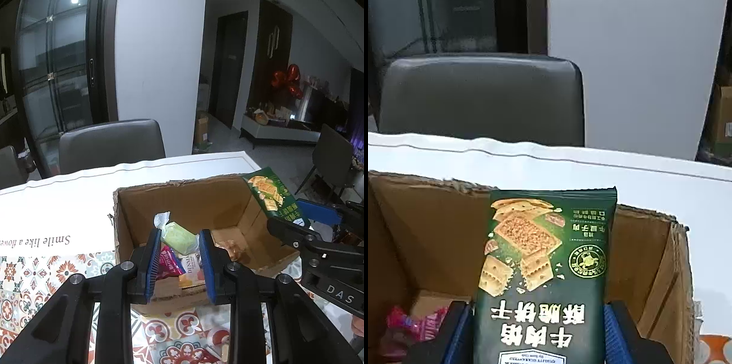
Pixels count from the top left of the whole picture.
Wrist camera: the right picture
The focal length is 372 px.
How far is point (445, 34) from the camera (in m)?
1.34
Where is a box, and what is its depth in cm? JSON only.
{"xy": [676, 277], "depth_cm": 20.6}
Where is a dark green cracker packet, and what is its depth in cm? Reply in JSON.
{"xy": [544, 286], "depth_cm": 11.9}
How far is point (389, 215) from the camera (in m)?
0.28
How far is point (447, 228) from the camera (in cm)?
27.6
